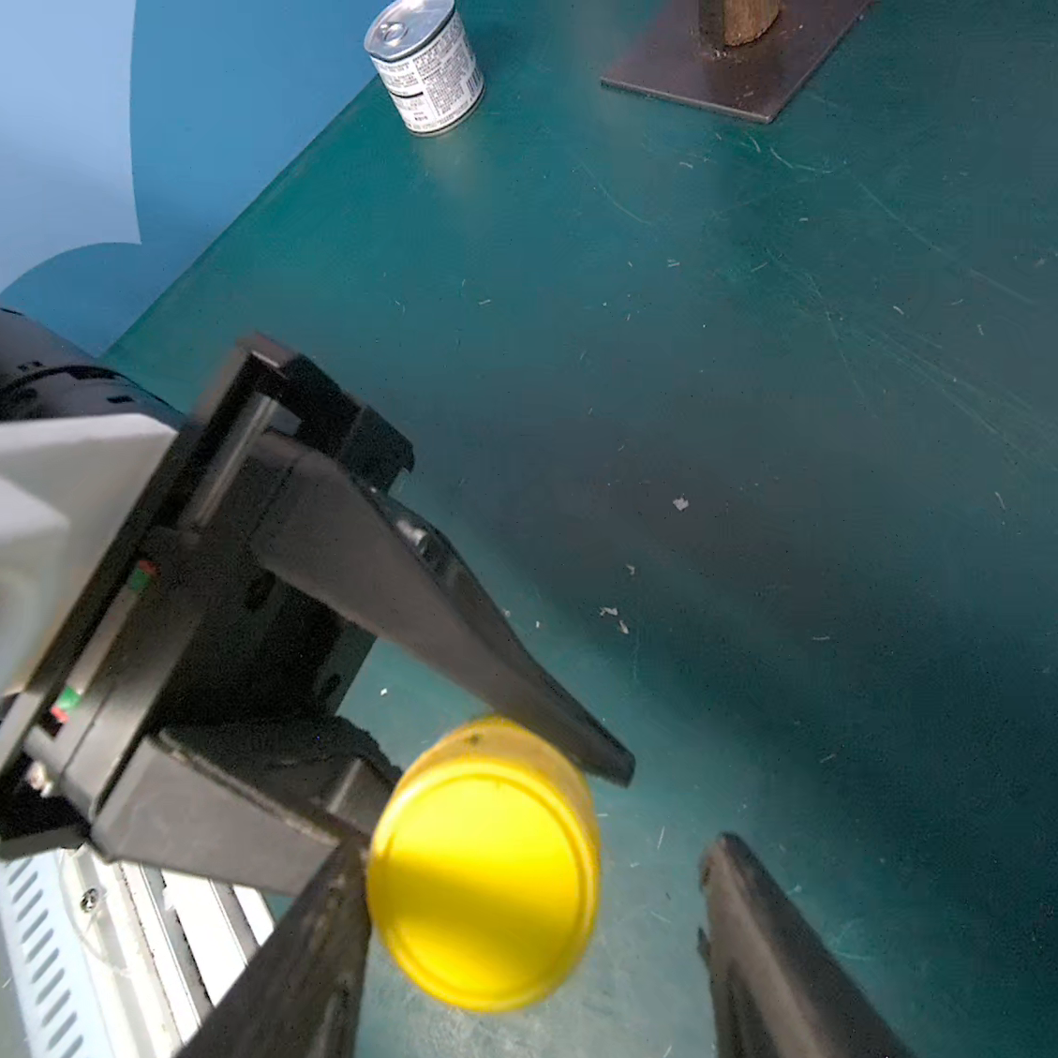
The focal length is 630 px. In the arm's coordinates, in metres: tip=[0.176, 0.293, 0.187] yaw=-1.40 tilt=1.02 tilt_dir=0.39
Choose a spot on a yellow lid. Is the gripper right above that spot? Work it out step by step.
Yellow lid: at (485, 866)
Going straight down, the gripper lands at: (526, 886)
Error right in the picture ≈ -0.002 m
Error up in the picture ≈ 0.002 m
Picture right, in the arm's axes = (cos(yaw), sin(yaw)) = (cos(-1.40), sin(-1.40)) = (0.170, -0.985)
Picture up, in the arm's axes = (-sin(yaw), cos(yaw)) = (0.985, 0.170)
Move = error right × picture right + error up × picture up = -0.002 × (0.170, -0.985) + 0.002 × (0.985, 0.170) = (0.002, 0.002) m
Target = tip + move = (0.176, 0.293) + (0.002, 0.002) = (0.178, 0.295) m
Length of the move = √(0.002² + 0.002²) = 0.003 m
Lined up (within 0.02 m)? 0.003 < 0.02, so yes
